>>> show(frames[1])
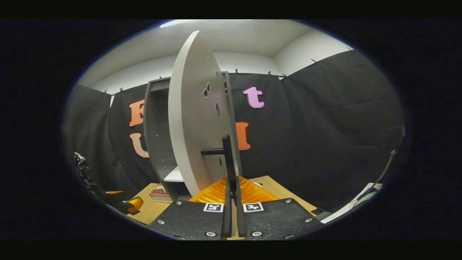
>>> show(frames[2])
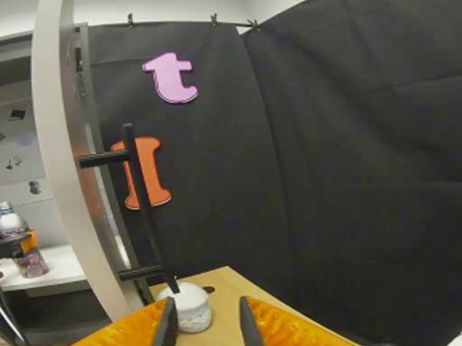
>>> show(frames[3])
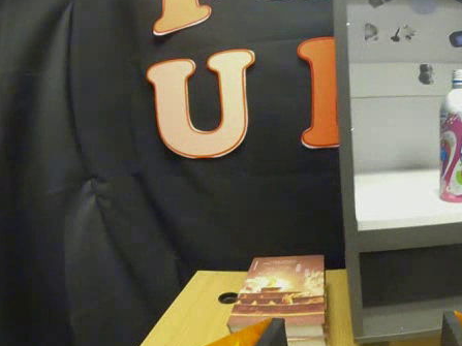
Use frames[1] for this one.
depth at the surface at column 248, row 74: 1103 millimetres.
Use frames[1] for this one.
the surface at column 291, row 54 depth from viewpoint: 1092 millimetres.
